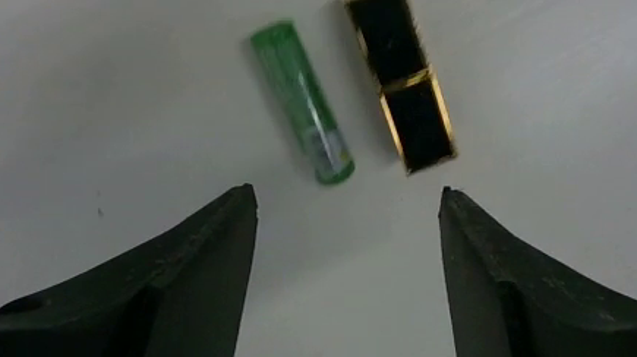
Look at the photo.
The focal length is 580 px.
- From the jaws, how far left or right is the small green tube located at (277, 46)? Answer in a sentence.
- It's 0.030 metres left.
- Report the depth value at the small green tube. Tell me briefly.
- Approximately 0.224 metres.
